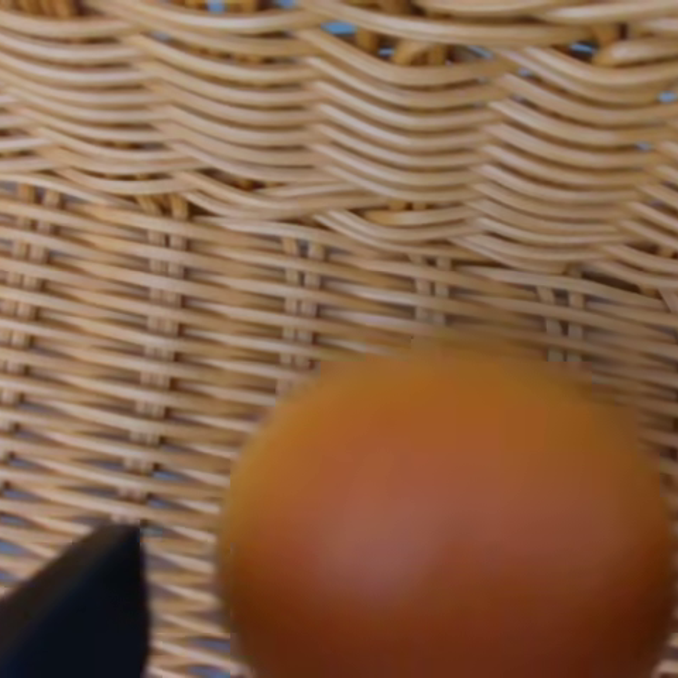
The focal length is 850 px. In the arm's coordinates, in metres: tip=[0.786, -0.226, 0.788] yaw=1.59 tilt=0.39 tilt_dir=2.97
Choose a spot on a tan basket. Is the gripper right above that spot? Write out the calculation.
Tan basket: pixel (221, 197)
Going straight down, the gripper lands at: (442, 563)
Offset right in the picture ≈ -0.034 m
Offset up in the picture ≈ 0.057 m
Picture right, in the arm's axes = (cos(yaw), sin(yaw)) = (cos(1.59), sin(1.59)) = (-0.019, 1.000)
Picture up, in the arm's axes = (-sin(yaw), cos(yaw)) = (-1.000, -0.019)
Move = offset right × picture right + offset up × picture up = -0.034 × (-0.019, 1.000) + 0.057 × (-1.000, -0.019) = (-0.056, -0.035) m
Target = tip + move = (0.786, -0.226) + (-0.056, -0.035) = (0.730, -0.261) m
Length of the move = √((-0.056)² + (-0.035)²) = 0.066 m
Lined up (within 0.02 m)? 0.066 ≥ 0.02, so no
